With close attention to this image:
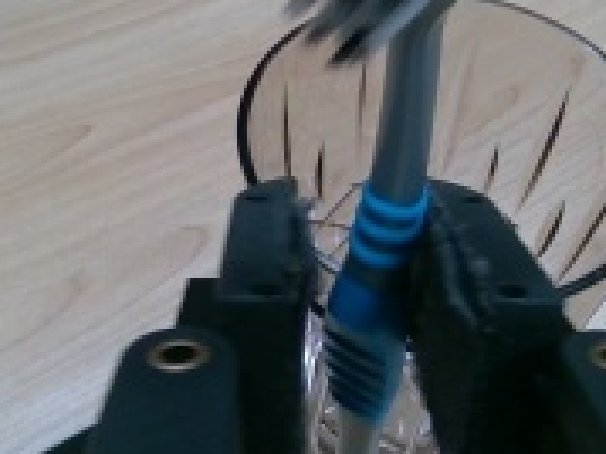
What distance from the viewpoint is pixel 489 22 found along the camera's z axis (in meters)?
0.157

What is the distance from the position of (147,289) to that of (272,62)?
0.109 meters

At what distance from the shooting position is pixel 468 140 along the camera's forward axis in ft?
0.611

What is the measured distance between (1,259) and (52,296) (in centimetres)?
2.4

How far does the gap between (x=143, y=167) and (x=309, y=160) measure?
0.106 m

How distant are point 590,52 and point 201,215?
0.139 meters

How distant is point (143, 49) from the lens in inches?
11.58

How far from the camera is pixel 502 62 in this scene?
0.537ft

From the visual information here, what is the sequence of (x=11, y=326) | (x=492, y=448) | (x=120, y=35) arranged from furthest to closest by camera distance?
1. (x=120, y=35)
2. (x=11, y=326)
3. (x=492, y=448)

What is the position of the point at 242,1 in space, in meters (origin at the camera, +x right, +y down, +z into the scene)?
(-0.027, -0.098, 0.313)

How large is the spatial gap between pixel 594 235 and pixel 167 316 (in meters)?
0.127

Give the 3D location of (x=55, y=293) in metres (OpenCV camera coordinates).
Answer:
(-0.078, 0.021, 0.228)

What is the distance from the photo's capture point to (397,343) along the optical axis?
0.096m

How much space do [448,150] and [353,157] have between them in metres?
0.028

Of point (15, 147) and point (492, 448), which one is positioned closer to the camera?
point (492, 448)

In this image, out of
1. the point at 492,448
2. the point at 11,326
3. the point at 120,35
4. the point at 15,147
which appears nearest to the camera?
the point at 492,448

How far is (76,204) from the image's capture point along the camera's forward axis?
248 mm

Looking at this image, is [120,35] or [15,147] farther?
[120,35]

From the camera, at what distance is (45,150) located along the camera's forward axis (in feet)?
0.860

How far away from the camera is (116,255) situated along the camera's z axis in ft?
0.778

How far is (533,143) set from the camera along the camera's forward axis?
171 mm

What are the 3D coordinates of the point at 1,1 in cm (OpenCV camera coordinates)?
(-13.1, -9.8, 31.1)

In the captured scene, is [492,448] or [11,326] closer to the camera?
[492,448]
